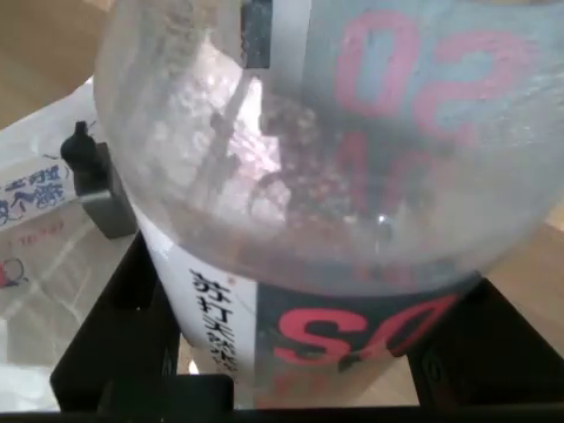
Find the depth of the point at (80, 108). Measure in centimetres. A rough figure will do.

Approximately 33 centimetres.

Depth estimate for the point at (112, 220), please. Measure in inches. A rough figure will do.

Approximately 15 inches.

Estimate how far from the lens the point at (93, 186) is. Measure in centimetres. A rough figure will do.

34 centimetres.

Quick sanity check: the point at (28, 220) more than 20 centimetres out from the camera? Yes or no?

Yes

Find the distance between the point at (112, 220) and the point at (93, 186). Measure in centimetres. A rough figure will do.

5 centimetres

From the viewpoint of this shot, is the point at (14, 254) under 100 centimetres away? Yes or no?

Yes

